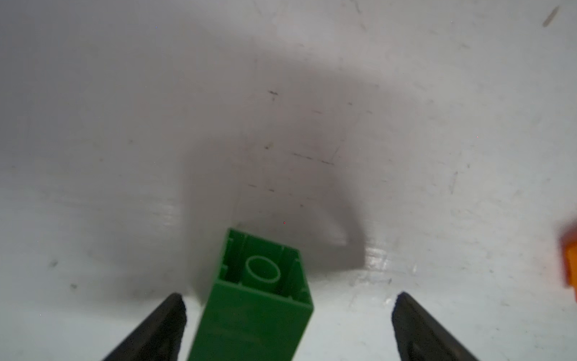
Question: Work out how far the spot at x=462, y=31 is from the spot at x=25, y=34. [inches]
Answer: 5.9 inches

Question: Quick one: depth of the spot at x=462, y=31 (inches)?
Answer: 3.4 inches

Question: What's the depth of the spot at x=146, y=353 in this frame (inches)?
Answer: 2.9 inches

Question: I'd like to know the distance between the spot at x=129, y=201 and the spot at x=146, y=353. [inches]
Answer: 1.9 inches

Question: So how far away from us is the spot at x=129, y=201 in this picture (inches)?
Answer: 3.7 inches

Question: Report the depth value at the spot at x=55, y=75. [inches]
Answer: 3.1 inches

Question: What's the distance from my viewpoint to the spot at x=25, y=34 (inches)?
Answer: 2.9 inches

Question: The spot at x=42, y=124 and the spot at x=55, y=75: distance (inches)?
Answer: 0.7 inches

